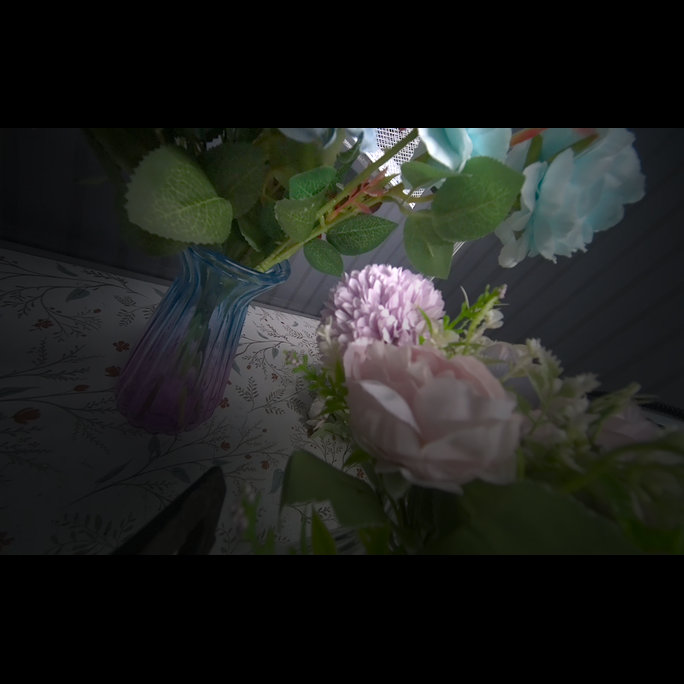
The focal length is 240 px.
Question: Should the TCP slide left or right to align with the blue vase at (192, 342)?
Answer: left

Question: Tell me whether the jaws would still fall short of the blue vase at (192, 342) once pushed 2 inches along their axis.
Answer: yes

